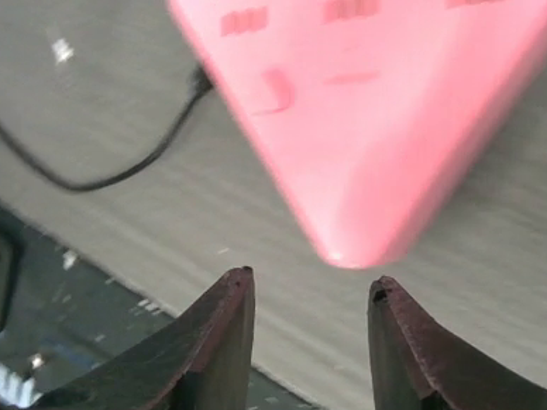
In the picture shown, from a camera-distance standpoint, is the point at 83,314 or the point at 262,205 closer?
the point at 262,205

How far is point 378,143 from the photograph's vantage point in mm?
199

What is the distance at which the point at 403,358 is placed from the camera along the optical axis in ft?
0.297

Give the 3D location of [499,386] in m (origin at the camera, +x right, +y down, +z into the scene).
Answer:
(0.030, 0.024, 0.078)

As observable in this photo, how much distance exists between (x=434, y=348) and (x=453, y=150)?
0.104 metres

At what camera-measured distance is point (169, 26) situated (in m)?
0.279

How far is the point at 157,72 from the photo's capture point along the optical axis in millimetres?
289

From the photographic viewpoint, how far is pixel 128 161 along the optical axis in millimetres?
308

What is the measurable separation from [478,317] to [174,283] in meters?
0.151

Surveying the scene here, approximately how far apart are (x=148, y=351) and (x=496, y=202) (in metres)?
0.166

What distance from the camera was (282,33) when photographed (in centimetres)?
21.8

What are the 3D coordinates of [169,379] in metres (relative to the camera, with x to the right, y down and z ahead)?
(-0.014, 0.024, 0.083)

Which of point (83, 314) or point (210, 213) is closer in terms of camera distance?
point (210, 213)

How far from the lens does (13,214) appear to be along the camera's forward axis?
359mm

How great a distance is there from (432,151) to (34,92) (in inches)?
8.98

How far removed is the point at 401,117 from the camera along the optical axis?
7.63 inches

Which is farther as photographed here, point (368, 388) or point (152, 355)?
point (368, 388)

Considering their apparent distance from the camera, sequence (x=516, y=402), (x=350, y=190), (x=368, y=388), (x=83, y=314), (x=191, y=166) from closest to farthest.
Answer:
(x=516, y=402), (x=350, y=190), (x=368, y=388), (x=191, y=166), (x=83, y=314)

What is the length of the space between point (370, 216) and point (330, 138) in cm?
3.0

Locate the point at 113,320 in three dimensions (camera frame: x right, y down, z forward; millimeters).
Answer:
(-86, 63, 337)

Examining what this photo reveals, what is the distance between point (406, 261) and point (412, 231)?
41mm

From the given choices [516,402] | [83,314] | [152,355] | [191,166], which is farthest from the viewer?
[83,314]

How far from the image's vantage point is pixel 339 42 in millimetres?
205
